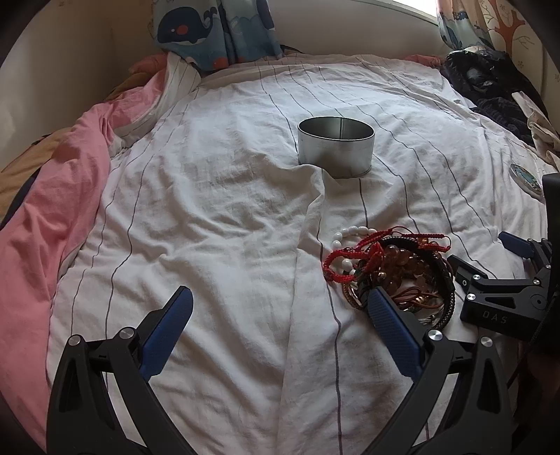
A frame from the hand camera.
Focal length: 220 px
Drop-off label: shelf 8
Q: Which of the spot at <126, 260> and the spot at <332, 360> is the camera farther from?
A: the spot at <126, 260>
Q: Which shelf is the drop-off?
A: Shelf 8
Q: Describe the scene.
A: A bed or similar surface is covered with a rumpled, pale striped sheet. An empty silvery container stands towards the back, and a tangle of red straps, beads and dark bands lies nearer the gripper. Pink cloth is bunched along the left side, and patterned curtains hang at the back.
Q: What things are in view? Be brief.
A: Striped sheet, round container, pile of bands and beads, pink cloth, curtains, dark bundle, gripper
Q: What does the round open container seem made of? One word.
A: Metal
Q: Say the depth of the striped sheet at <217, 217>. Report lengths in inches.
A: 8.1in
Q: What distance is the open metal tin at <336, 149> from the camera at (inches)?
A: 8.6in
